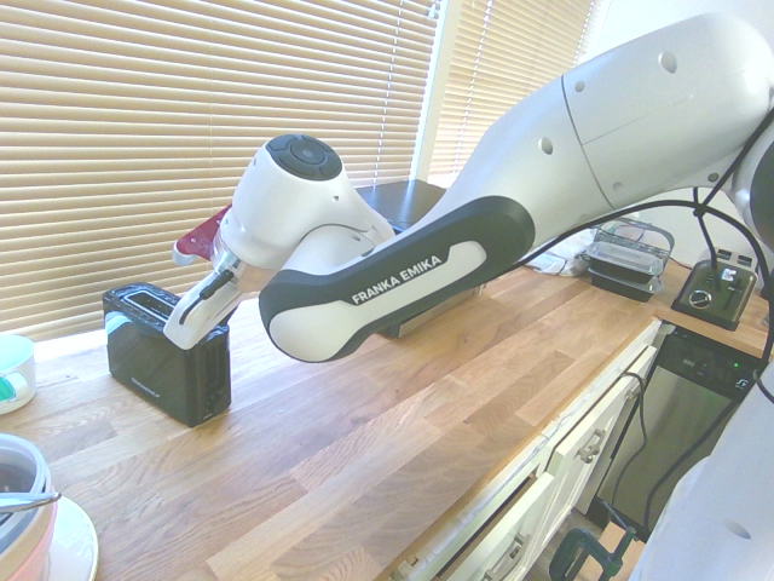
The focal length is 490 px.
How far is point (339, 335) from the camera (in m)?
0.413
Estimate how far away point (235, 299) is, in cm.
57.2
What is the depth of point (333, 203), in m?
0.453
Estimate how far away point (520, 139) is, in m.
0.338
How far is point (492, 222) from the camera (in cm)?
33.5
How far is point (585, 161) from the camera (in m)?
0.325
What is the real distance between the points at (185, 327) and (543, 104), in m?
0.405
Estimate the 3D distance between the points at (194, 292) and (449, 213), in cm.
30.0
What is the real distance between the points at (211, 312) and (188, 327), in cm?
3.0
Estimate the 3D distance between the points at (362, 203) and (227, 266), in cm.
16.0
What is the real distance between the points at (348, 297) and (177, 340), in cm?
25.1
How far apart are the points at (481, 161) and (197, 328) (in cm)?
34.0
